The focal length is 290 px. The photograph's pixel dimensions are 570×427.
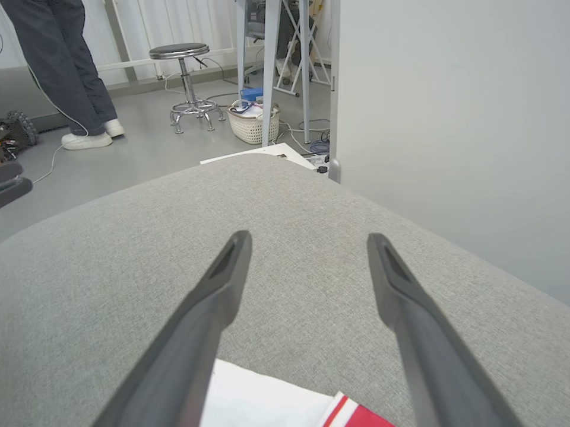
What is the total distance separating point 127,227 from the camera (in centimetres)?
40.3

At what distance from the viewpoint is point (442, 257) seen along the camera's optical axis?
31.6 cm

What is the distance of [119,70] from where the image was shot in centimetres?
267.2

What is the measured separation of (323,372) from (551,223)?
442mm

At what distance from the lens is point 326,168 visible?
1.16 metres

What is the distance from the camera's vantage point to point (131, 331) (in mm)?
268

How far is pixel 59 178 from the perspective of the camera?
1600 millimetres

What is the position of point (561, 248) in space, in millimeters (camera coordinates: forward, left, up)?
(418, -426, -54)

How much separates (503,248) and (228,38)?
10.124 feet

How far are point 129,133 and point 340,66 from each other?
1.84 metres

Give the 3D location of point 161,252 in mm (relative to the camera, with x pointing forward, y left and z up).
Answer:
(351, 146, -46)

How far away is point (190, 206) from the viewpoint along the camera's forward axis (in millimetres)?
430

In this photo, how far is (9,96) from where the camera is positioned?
2.14m

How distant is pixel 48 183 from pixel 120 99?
5.490ft

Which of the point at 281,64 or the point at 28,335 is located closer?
the point at 28,335

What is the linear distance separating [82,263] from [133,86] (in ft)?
9.85

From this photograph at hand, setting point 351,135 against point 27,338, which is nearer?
point 27,338

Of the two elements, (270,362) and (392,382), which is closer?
(392,382)

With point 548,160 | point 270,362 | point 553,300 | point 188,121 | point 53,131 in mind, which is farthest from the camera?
point 53,131

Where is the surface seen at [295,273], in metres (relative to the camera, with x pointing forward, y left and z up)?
(0.302, -0.012, -0.062)

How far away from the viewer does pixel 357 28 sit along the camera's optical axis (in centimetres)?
56.8

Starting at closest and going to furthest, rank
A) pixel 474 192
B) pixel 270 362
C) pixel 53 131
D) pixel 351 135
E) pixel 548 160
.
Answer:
pixel 270 362 → pixel 548 160 → pixel 474 192 → pixel 351 135 → pixel 53 131

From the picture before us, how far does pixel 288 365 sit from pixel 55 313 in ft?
0.81
